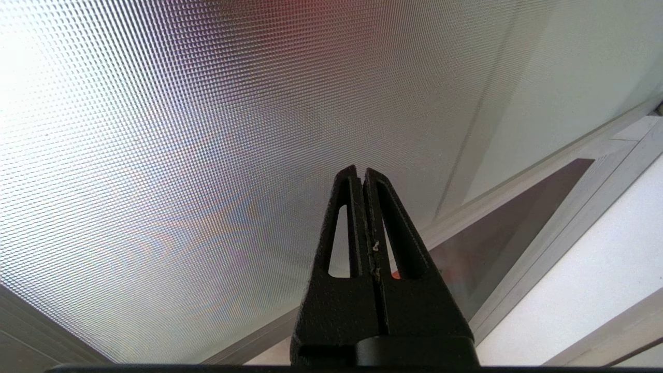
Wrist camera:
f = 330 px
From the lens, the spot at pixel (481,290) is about 74.6 cm away.
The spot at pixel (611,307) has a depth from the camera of 51.5 cm.
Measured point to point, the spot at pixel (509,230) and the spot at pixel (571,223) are 9.5 cm apart.
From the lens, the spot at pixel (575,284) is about 59.8 cm away.
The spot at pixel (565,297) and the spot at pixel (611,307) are 11.1 cm apart.
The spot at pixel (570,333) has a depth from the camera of 59.9 cm.
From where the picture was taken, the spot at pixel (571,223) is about 55.9 cm away.
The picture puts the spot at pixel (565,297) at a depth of 62.4 cm.
